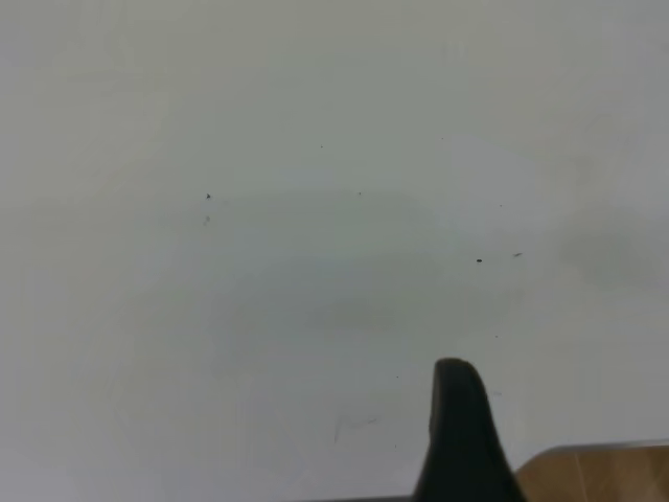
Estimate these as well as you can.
which one closer to camera, the surface at <620, 246> or the surface at <244, 479>?
A) the surface at <620, 246>
B) the surface at <244, 479>
B)

Compute the depth of the surface at <455, 254> in camera coordinates.
A) 47.1 centimetres
B) 25.0 centimetres
A)

Quick check: how far is the surface at <574, 322> from the surface at <373, 207>?
A) 7.7 centimetres
B) 3.5 centimetres
C) 35.8 centimetres
D) 16.6 centimetres
D)

In three-dimensional space, how far apart are the surface at <244, 479> and the surface at <367, 304>?
A) 32.5 centimetres
B) 21.5 centimetres
C) 14.2 centimetres
D) 9.4 centimetres
C)

Is the surface at <373, 207> less than 90 centimetres out from the lens?
A) Yes
B) No
A)

Give me the depth of the surface at <367, 304>.
A) 45.5 centimetres
B) 4.9 centimetres
C) 10.2 centimetres
D) 21.6 centimetres
A)

Let me know the depth of the surface at <574, 322>.
A) 44.6 centimetres
B) 21.1 centimetres
C) 9.9 centimetres
A)

